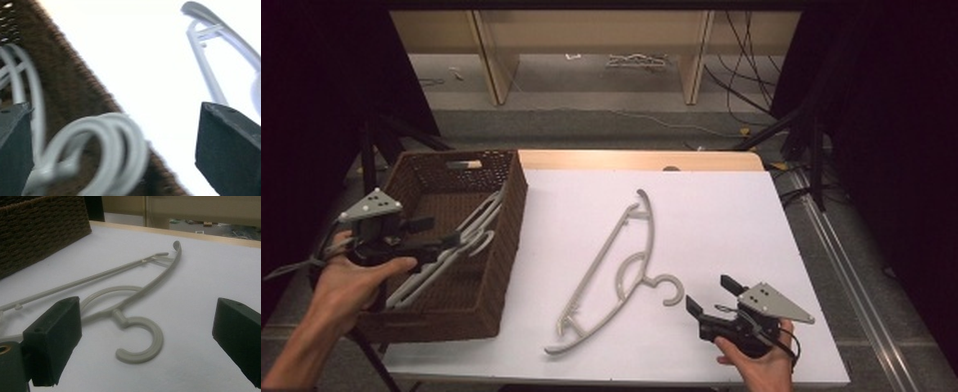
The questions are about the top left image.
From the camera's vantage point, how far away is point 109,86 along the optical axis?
1.229 ft

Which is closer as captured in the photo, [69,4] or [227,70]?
[227,70]

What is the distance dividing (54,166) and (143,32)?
1.045ft

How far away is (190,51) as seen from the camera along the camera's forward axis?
451mm

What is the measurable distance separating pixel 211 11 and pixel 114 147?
0.383 m

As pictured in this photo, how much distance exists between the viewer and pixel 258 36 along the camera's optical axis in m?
0.506

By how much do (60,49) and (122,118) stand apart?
0.335 ft

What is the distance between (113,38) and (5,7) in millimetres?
166

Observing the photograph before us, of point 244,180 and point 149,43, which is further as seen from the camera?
point 149,43

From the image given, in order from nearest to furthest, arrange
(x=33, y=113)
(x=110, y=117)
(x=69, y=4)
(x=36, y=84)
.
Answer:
1. (x=110, y=117)
2. (x=33, y=113)
3. (x=36, y=84)
4. (x=69, y=4)

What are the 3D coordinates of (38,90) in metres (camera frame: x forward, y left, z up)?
(0.270, 0.089, 0.007)

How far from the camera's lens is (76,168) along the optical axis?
0.195 m

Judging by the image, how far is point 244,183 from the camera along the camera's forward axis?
0.083 m

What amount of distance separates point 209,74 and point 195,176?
0.523 feet

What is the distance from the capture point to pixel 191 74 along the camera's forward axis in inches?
16.43

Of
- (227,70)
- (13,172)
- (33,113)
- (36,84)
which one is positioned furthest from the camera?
(227,70)

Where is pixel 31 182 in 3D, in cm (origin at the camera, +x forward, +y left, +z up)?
(18.4, 6.7, -5.6)

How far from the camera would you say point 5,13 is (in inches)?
12.98

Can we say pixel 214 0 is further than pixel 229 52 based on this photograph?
Yes

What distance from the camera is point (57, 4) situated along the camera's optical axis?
0.502 m

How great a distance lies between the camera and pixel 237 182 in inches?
3.38

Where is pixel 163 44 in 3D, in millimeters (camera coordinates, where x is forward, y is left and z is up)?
(450, -48, 82)

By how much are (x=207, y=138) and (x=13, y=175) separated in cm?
6.6
